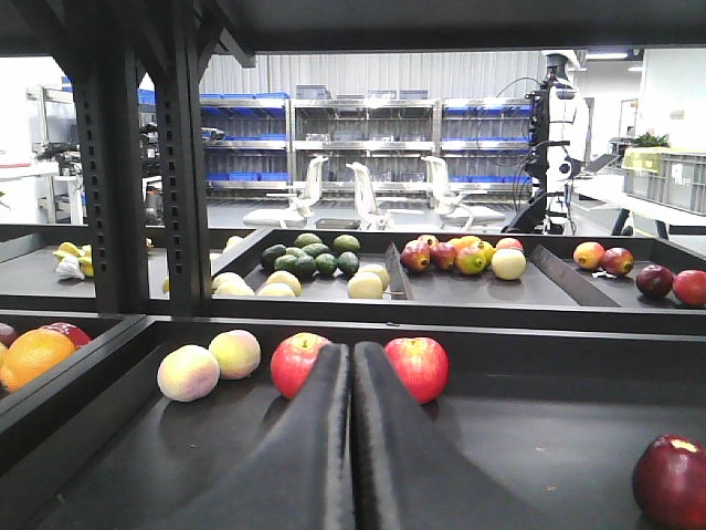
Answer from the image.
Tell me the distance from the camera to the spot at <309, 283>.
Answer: roughly 133.9 centimetres
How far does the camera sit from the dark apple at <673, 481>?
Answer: roughly 50.5 centimetres
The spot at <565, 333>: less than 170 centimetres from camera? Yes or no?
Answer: yes
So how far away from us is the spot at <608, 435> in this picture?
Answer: roughly 69.6 centimetres
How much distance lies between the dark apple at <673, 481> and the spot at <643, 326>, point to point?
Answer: roughly 48.6 centimetres
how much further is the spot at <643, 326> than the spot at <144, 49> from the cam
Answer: roughly 15.6 centimetres
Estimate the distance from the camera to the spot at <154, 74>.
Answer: roughly 81.9 centimetres
